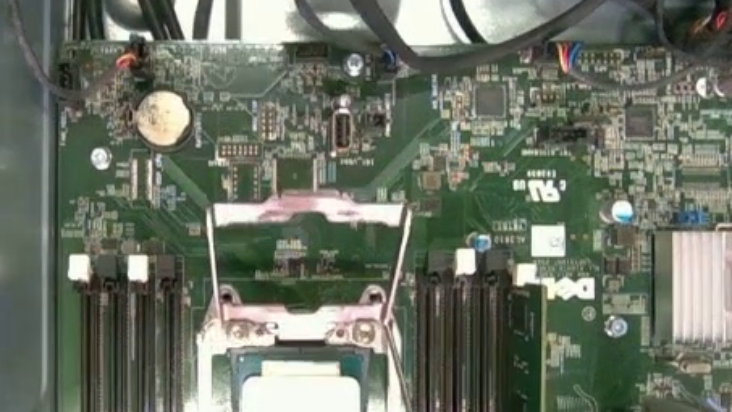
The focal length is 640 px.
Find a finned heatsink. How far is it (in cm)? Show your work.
Pixel: (721, 281)
Edges: (719, 231), (722, 343)
Span in the image = sqrt((722 - 719)**2 + (343 - 231)**2) = 112 px
True span ~ 4.2 cm
Distance = focal length * true span / span in the image = 640 * 4.2 / 112 = 24.0 cm
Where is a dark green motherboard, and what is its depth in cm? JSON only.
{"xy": [577, 217], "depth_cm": 24.4}
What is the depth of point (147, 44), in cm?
24.0
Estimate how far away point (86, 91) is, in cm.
22.5
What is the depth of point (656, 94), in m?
0.245
